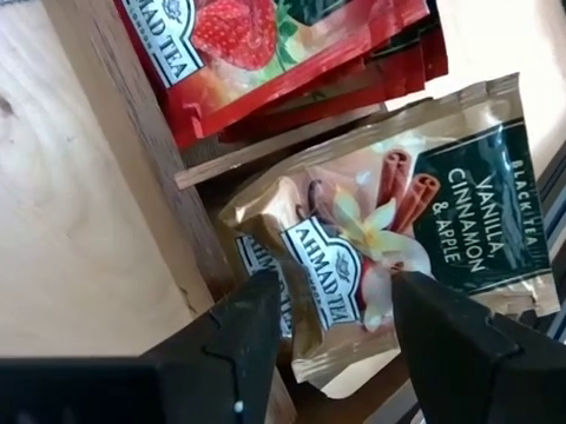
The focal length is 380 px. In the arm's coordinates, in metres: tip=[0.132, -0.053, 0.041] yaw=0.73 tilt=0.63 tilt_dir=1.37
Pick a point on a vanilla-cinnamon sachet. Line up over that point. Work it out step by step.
Vanilla-cinnamon sachet: at (405, 230)
Where the gripper would land: (335, 278)
Offset right in the picture ≈ 0.011 m
Offset up in the picture ≈ 0.013 m
Picture right, in the arm's axes = (cos(yaw), sin(yaw)) = (cos(0.73), sin(0.73)) = (0.745, 0.667)
Picture up, in the arm's axes = (-sin(yaw), cos(yaw)) = (-0.667, 0.745)
Move = offset right * picture right + offset up * picture up = 0.011 * (0.745, 0.667) + 0.013 * (-0.667, 0.745) = (0.000, 0.017) m
New position = tip + move = (0.132, -0.053) + (0.000, 0.017) = (0.132, -0.036) m
Length of the move = sqrt(0.000^2 + 0.017^2) = 0.017 m
Lined up before the move (within 0.02 m)? 0.017 < 0.02, so yes
